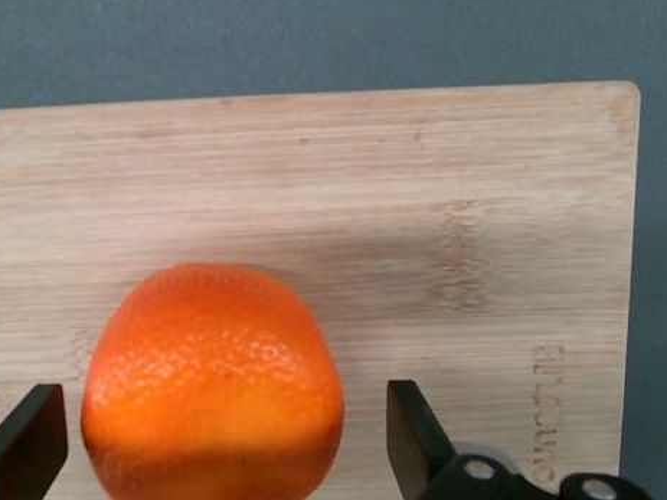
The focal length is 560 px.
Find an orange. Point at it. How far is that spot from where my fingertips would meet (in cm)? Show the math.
Where the fingertips would meet: at (228, 419), depth ~ 16.4 cm
Orange: at (212, 414), depth ~ 12.4 cm
Forward = object depth - fingertip depth = 12.4 - 16.4 = -4.0 cm
Right of the fingertips ~ -0.1 cm
Down from the fingertips ~ -1.6 cm
Straight-line distance = sqrt(forward**2 + right**2 + down**2) = sqrt((-4.0)**2 + (-0.1)**2 + (-1.6)**2) = 4.3 cm
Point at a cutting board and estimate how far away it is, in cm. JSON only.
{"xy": [450, 226], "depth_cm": 17.8}
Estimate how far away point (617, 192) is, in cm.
17.4
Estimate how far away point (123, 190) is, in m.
0.181
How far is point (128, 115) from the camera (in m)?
0.178
